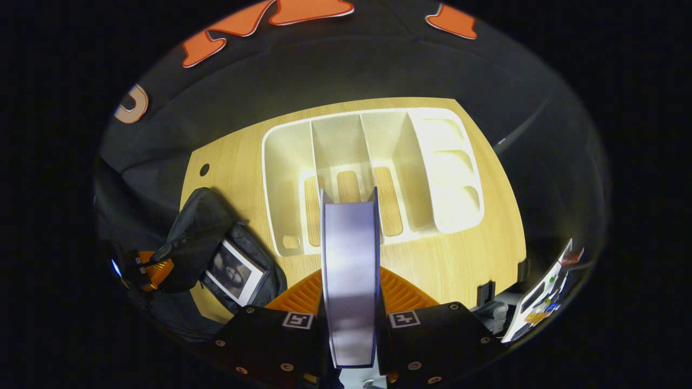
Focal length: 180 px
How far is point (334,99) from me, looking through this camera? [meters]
0.430 meters
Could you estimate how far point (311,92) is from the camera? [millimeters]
377 millimeters
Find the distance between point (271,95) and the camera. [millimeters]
354 millimeters
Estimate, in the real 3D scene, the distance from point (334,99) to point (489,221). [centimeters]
57.6 centimeters
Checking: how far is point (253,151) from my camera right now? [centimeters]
45.5 centimeters
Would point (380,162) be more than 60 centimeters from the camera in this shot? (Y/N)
N
